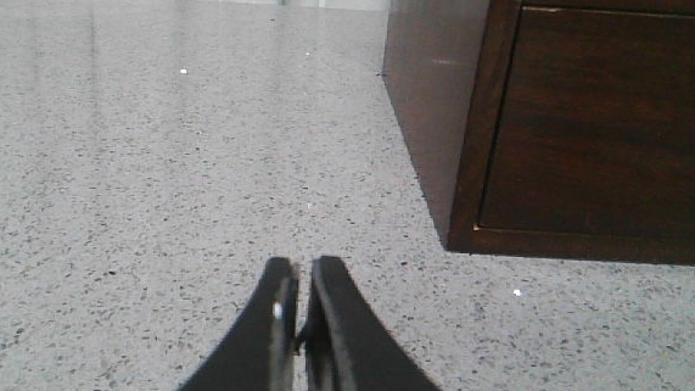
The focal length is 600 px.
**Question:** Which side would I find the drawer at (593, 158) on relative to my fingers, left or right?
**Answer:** Right

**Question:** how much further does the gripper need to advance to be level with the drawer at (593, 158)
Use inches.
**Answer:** About 5.4 inches

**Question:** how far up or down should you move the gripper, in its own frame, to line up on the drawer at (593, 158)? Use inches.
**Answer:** Down: 1.2 inches

